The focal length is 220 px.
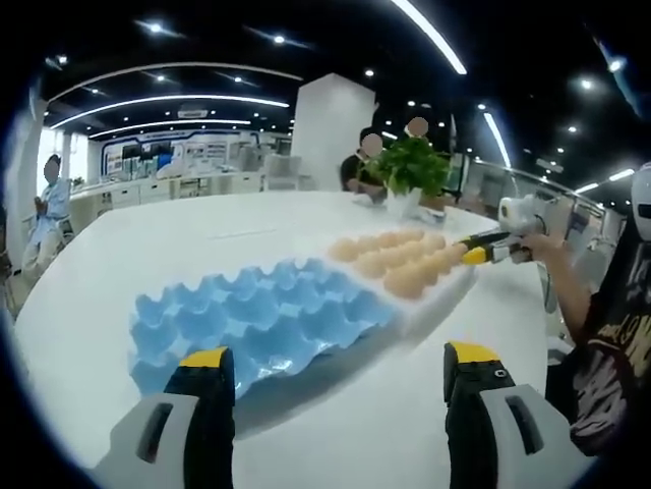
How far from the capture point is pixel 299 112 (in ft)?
11.524

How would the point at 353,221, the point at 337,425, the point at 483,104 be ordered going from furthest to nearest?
the point at 483,104
the point at 353,221
the point at 337,425

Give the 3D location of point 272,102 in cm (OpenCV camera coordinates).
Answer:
(-143.8, -337.8, 404.2)

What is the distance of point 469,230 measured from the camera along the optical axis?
782mm

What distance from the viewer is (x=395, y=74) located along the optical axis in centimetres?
275.5

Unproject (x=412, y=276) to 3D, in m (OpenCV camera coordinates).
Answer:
(0.091, 0.033, 0.237)

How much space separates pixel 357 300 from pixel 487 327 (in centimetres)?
18.9

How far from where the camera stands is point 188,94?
3.027 m

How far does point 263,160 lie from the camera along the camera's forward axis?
10.622ft

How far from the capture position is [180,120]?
168.68 inches

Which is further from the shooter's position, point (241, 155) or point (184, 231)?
point (241, 155)

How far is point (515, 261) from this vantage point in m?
0.323

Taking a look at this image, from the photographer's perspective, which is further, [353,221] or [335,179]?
[335,179]

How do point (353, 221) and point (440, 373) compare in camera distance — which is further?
point (353, 221)

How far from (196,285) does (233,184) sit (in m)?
2.567

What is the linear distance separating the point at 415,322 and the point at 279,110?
581.9 centimetres

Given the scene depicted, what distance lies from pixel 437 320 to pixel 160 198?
9.010 feet

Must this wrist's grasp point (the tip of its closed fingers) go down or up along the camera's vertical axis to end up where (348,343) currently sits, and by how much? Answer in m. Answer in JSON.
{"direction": "down", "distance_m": 0.026}

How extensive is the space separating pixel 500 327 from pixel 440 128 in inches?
202.08

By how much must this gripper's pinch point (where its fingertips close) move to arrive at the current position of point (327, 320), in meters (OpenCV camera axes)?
(-0.004, 0.016, 0.065)

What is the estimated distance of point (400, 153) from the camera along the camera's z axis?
76.6cm

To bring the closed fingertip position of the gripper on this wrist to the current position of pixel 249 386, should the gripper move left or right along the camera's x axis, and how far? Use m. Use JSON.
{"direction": "left", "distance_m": 0.051}

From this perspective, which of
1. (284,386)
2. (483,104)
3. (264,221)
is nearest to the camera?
(284,386)

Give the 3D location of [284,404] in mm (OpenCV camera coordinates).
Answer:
(-37, 116, 125)

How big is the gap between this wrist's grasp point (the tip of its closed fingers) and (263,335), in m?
0.062

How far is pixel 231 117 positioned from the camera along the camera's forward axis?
4720 millimetres

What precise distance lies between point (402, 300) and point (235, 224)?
1.496ft
